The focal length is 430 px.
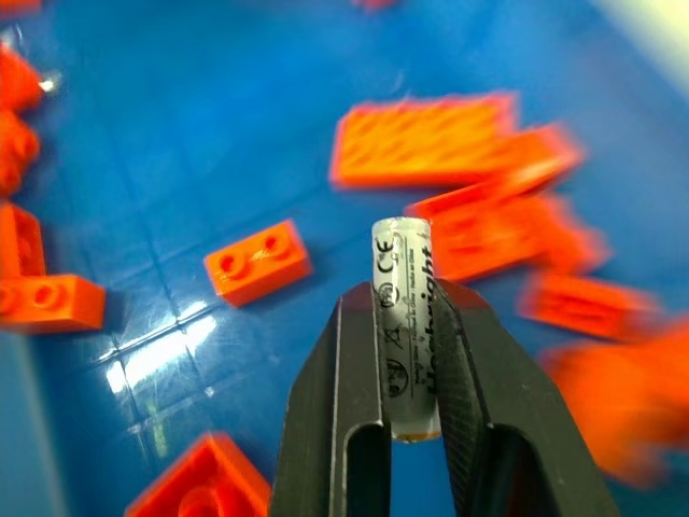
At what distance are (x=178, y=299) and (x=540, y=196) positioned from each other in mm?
142

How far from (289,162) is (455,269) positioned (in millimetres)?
84

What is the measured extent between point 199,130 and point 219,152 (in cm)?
1.6

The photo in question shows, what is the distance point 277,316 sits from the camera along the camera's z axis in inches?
6.26

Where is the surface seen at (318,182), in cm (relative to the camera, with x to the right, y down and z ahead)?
(-0.9, -3.1, 17.6)

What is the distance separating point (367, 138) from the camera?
0.565 feet

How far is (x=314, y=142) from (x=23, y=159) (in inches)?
5.23

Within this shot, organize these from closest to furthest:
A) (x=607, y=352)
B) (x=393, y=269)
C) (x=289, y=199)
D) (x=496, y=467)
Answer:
1. (x=496, y=467)
2. (x=393, y=269)
3. (x=607, y=352)
4. (x=289, y=199)

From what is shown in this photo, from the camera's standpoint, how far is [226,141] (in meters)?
0.19

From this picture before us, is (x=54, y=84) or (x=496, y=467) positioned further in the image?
(x=54, y=84)

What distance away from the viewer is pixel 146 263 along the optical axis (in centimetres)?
17.1

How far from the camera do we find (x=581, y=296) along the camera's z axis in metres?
0.14

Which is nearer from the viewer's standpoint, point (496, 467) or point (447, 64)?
point (496, 467)

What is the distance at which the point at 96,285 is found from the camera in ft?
0.54

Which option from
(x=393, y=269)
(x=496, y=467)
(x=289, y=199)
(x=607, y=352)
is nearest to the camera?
(x=496, y=467)

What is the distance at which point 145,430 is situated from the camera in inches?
5.79

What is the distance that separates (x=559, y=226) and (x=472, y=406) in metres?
0.11

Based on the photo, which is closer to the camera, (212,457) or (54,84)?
(212,457)

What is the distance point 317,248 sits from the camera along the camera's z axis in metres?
0.17

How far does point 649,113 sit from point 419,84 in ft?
0.30

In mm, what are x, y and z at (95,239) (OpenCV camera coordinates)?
(-101, -8, 175)

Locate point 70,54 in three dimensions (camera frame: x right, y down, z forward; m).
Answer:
(-0.135, -0.103, 0.212)

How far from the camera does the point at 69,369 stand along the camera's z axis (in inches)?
6.13
